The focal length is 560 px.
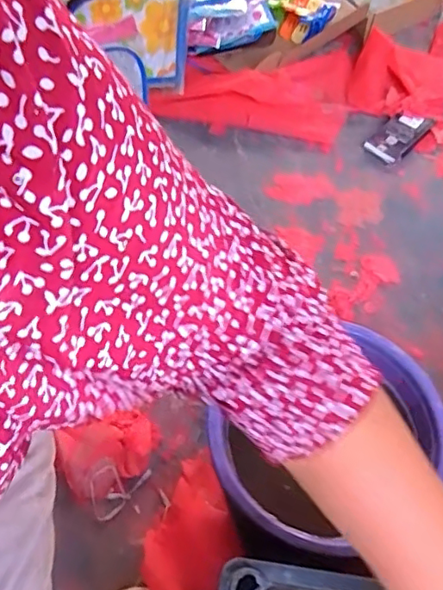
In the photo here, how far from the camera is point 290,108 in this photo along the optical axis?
1.167 metres

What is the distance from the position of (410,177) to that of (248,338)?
0.895 meters

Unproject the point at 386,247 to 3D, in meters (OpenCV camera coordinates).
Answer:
(0.296, -0.086, 1.015)

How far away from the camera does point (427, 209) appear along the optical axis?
1043mm

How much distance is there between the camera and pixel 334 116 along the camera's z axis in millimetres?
1167

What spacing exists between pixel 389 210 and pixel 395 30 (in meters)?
0.602

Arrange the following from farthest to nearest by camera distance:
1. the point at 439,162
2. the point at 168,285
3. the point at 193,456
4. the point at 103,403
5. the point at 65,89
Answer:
the point at 439,162 → the point at 193,456 → the point at 103,403 → the point at 168,285 → the point at 65,89

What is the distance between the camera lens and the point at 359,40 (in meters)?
1.314

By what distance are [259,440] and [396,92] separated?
1.082 meters

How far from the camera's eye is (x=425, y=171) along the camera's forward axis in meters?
1.096

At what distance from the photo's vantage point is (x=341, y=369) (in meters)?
0.328

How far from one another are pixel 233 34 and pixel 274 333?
1.109 metres

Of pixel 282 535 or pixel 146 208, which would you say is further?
pixel 282 535

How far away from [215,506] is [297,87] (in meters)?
0.880

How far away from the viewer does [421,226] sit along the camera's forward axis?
3.341 feet

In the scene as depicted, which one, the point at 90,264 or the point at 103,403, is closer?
the point at 90,264

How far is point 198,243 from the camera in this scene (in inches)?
9.56

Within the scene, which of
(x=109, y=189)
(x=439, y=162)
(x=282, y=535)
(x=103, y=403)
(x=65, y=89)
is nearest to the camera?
(x=65, y=89)

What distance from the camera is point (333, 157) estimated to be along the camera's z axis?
43.95 inches

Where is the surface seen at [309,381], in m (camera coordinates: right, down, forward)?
(0.050, 0.049, 0.321)

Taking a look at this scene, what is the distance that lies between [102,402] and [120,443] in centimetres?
49.6

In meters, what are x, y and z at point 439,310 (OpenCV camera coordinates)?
(0.360, 0.025, 0.938)

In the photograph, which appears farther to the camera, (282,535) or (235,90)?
(235,90)
